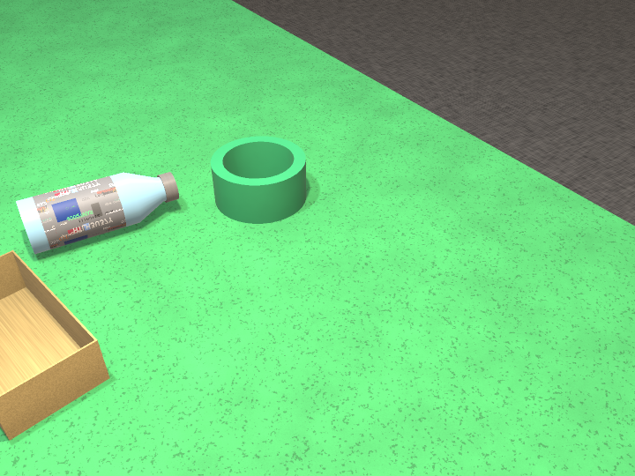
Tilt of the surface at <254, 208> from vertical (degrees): 0
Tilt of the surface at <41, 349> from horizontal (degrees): 0
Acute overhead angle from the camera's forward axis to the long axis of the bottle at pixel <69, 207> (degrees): 60
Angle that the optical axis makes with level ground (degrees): 38
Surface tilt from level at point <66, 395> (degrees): 90
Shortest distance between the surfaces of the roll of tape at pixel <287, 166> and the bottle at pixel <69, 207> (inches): 1.5
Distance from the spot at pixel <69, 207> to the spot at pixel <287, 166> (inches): 9.2
